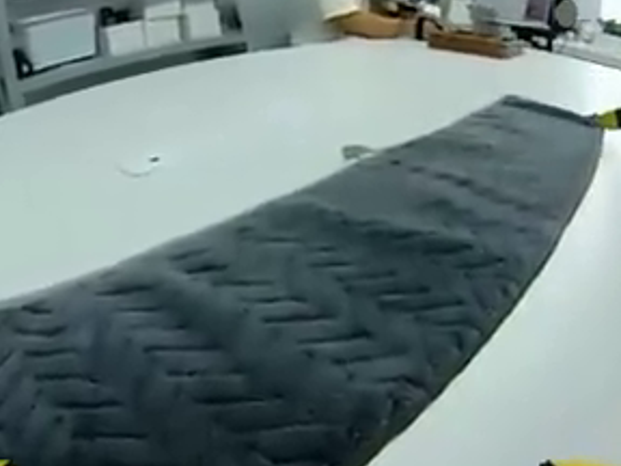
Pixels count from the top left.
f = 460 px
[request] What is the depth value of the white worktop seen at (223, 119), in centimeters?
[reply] I'd say 54.4 centimeters.
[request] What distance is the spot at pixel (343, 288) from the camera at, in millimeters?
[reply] Maybe 222 millimeters.
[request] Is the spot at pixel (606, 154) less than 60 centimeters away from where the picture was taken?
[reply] Yes.
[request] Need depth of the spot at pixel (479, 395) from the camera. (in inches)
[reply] Maybe 6.8 inches.
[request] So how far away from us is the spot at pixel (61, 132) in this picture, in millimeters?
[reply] 564 millimeters.
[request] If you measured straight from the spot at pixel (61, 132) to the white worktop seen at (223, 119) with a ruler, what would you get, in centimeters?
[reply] Straight line: 24.1 centimeters.
